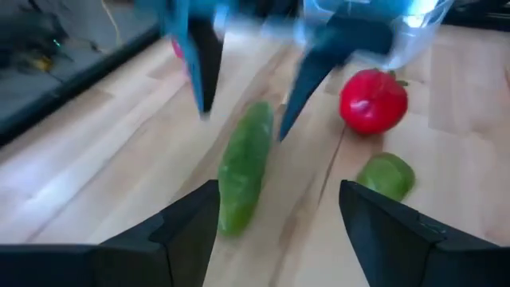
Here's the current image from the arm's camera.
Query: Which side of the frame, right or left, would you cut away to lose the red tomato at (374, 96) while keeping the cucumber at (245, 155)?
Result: right
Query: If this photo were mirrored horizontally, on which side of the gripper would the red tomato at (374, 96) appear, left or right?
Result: left
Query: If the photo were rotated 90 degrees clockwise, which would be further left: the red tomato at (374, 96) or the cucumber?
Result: the cucumber
